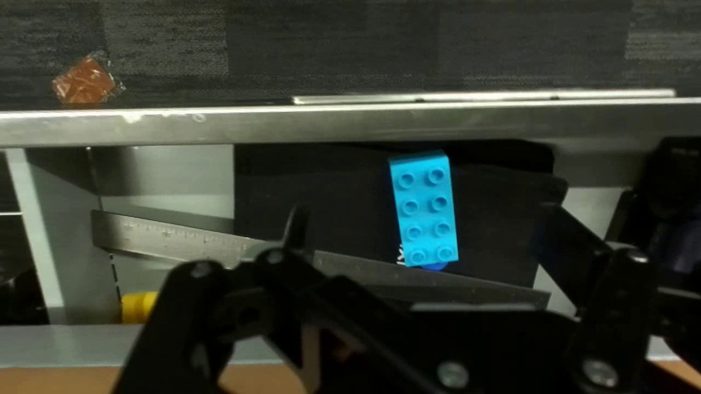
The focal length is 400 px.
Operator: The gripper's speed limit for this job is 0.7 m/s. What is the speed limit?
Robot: 0.7 m/s
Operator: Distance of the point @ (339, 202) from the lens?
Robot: approx. 27.3cm
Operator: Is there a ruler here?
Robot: Yes, there is.
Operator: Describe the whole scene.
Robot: A black gripper hangs over an open, light-coloured drawer containing a blue toy brick, a metal ruler, a flat black item and something yellow. Beyond the drawer is a dark patterned floor with a small orange-brown item in clear wrapping on it.
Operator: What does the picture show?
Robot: An open drawer holding a blue toy brick, a metal ruler and a black item, seen past a dark gripper.
